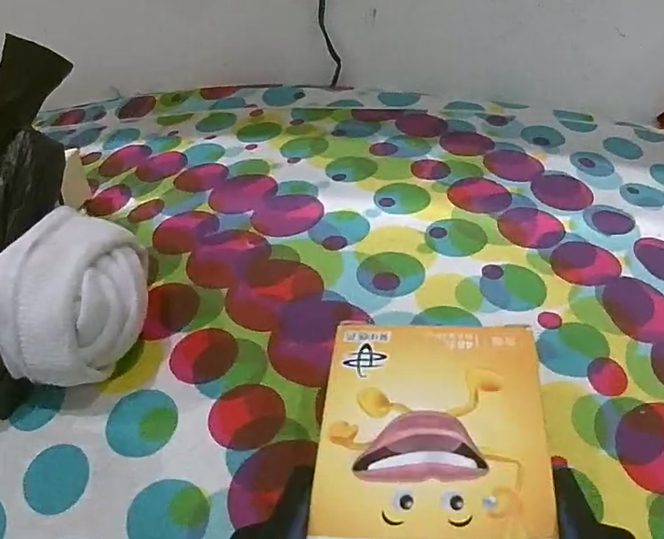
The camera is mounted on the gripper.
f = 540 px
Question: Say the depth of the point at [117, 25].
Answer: ~32.4 centimeters

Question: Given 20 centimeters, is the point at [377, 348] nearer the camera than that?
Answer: yes

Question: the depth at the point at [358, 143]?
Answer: ~27.1 centimeters

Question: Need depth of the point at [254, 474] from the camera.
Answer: ~13.8 centimeters

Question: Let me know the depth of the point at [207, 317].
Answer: ~18.5 centimeters

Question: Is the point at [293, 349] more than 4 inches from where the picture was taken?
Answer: yes

